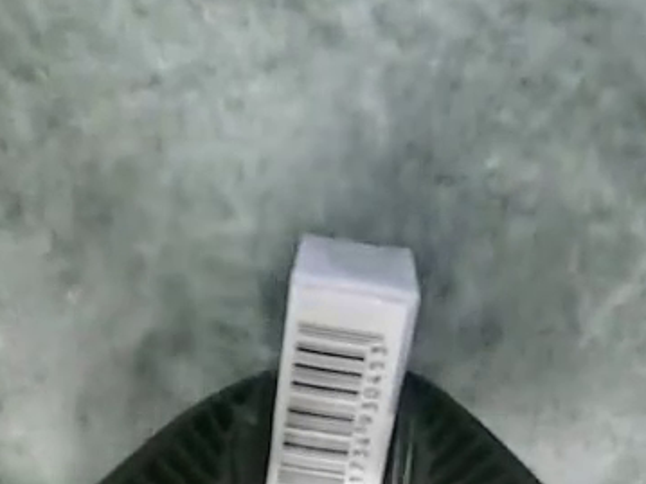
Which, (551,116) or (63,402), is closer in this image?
(551,116)

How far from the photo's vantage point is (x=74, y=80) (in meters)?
0.109

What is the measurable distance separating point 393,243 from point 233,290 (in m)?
0.024

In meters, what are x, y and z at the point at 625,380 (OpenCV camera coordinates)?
(0.045, 0.021, 0.118)

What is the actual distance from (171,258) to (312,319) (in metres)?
0.026

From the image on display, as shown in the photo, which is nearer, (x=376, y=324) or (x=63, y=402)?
(x=376, y=324)

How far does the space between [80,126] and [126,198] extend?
0.011 m

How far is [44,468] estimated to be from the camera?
0.438 ft

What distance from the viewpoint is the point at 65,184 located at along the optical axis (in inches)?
4.50

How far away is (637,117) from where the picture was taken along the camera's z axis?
10.3 cm

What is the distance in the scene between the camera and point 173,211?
0.114m

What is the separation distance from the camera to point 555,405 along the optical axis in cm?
12.0

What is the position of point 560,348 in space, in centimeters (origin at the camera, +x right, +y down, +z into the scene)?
(3.5, 1.6, 11.7)

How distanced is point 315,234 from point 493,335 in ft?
0.099

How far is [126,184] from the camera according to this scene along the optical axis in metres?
0.113

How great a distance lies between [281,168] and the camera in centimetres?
11.0
